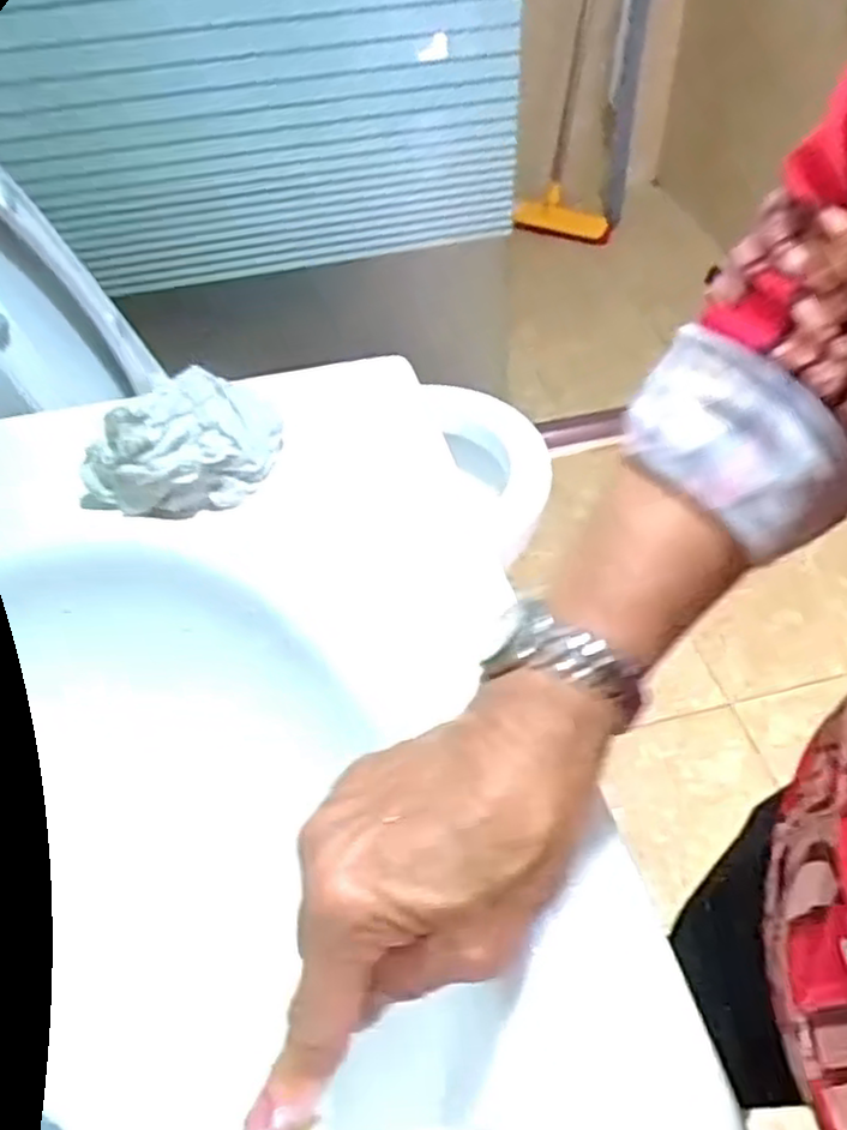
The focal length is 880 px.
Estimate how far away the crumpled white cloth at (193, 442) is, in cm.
47.7
